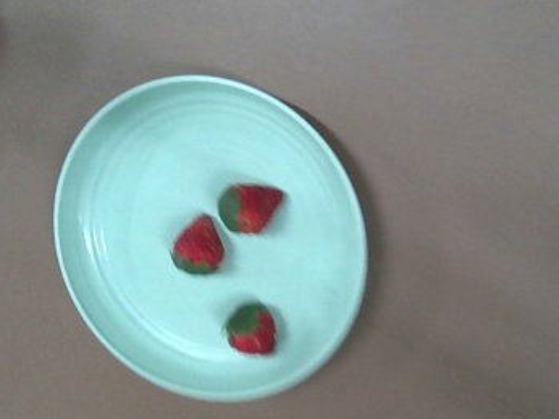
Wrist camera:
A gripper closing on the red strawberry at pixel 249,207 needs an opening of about 1.3 in.
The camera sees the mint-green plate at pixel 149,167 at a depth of 15.4 in.
